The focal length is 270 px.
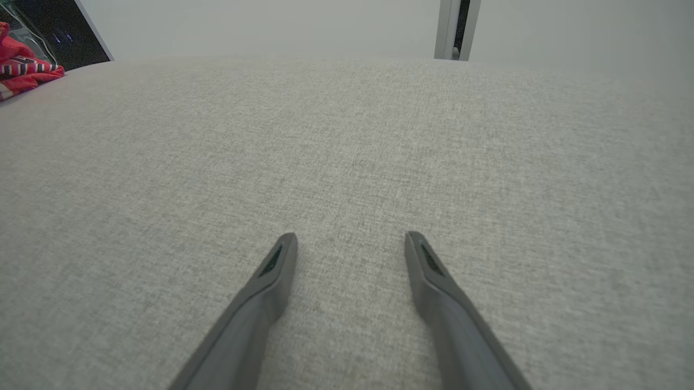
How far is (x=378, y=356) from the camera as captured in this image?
7.8 cm

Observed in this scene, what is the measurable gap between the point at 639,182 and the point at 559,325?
0.305ft

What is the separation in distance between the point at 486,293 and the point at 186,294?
0.104 metres

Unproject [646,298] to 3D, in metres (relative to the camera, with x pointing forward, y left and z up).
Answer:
(0.082, -0.098, -0.034)

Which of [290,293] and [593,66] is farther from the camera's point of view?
[593,66]

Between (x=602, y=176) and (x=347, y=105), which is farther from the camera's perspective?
(x=347, y=105)

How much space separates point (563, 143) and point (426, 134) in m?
0.072

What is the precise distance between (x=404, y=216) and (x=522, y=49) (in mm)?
523

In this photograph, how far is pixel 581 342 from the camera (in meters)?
0.076

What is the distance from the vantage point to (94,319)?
9.3cm

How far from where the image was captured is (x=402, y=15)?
485 millimetres

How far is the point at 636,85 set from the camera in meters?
0.190

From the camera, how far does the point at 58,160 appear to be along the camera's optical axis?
0.556ft

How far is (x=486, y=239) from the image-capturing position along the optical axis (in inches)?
3.96

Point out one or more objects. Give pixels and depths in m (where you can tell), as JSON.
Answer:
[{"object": "garment", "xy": [27, 71]}, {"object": "table", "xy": [347, 135], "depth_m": 0.157}, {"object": "pale upright post", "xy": [450, 27], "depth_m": 0.484}]

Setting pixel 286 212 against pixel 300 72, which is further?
pixel 300 72

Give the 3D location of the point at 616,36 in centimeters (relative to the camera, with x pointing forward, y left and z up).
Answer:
(40.1, -42.8, 24.9)

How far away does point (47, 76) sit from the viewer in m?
0.347
